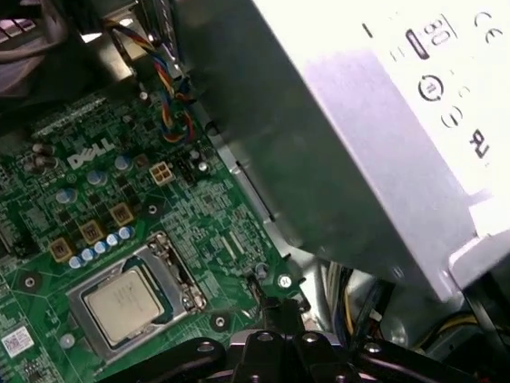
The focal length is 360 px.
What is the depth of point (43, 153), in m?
0.198
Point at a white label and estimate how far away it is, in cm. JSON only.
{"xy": [18, 342], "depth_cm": 18.9}
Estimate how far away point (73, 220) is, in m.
0.201
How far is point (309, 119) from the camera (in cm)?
8.8
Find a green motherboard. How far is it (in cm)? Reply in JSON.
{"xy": [93, 172], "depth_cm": 19.8}
